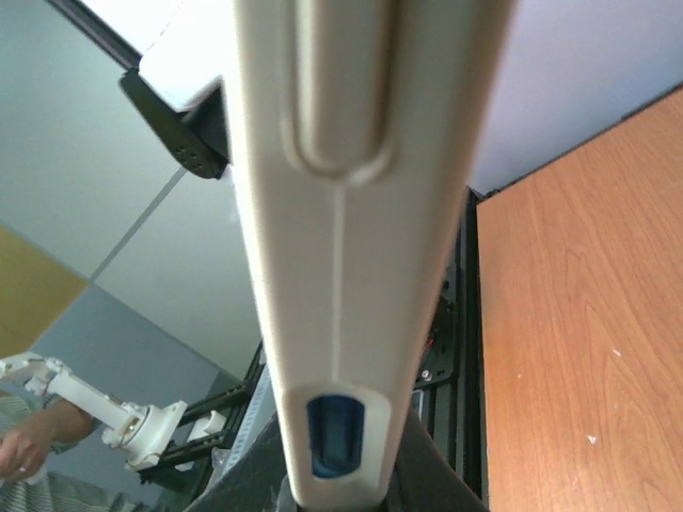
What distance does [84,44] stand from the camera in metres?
0.845

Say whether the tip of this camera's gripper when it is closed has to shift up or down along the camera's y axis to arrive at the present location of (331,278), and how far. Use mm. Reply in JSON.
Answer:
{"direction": "up", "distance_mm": 30}

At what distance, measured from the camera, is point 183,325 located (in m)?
1.456

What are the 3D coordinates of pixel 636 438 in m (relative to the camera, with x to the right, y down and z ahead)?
(0.224, 0.141, 0.314)

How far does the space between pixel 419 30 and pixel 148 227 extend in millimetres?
1278

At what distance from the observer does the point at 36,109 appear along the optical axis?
974 mm

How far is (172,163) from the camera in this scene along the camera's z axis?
1012 millimetres

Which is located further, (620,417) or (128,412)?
(128,412)

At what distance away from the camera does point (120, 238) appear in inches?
48.43

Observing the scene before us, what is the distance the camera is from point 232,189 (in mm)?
1024

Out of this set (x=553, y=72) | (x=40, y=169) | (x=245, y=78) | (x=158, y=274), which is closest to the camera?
(x=245, y=78)

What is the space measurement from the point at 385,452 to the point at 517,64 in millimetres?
685

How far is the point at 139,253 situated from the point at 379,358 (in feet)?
4.449

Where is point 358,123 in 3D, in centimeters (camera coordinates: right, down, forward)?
(0.1, -1.2, 3.7)

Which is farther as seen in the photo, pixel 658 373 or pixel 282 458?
pixel 658 373

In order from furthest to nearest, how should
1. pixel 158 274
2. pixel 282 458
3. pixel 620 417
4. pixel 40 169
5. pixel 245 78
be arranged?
pixel 158 274, pixel 40 169, pixel 620 417, pixel 282 458, pixel 245 78

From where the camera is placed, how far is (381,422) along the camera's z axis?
2.39 inches

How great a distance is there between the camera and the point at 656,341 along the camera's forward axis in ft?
1.140

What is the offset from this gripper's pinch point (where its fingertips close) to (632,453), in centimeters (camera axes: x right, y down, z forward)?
(21.7, 11.7, 21.4)

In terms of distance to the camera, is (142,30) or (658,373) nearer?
(658,373)

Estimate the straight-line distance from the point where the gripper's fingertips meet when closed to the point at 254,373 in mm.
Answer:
861

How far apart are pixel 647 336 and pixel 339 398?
0.402 meters

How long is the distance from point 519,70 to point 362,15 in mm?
696

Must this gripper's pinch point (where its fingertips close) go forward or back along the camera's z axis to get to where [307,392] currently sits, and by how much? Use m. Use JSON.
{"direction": "back", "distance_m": 0.039}

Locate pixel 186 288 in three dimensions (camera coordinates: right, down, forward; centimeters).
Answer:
(-49.1, 11.0, 132.1)

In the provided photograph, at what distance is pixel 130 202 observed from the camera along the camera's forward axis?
113.2 centimetres

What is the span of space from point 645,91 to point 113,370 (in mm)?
2868
